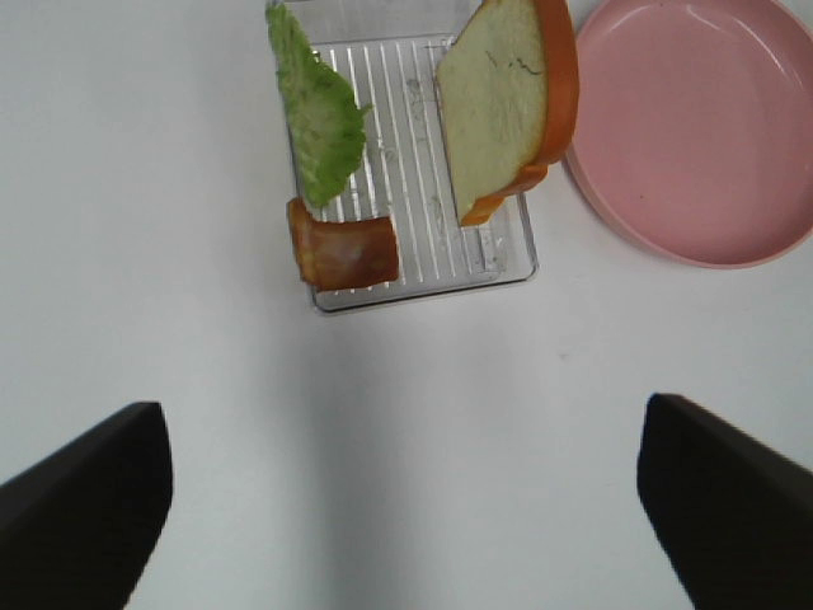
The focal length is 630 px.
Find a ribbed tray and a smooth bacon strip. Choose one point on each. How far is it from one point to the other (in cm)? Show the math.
Ribbed tray: pixel (399, 183), depth ≈ 41.0 cm
Smooth bacon strip: pixel (339, 254), depth ≈ 39.1 cm
Difference across the image ≈ 6.0 cm
Depth difference = 41.0 - 39.1 = 1.9 cm
Straight-line distance = sqrt(difference across the image^2 + depth difference^2) = sqrt(6.0^2 + 1.9^2) = 6.3 cm
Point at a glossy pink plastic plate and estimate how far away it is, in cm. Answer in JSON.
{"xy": [690, 155], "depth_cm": 44.5}
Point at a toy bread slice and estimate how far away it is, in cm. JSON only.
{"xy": [510, 70], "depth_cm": 32.1}
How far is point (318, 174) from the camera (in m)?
0.383
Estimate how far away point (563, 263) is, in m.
0.421
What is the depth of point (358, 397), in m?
0.383
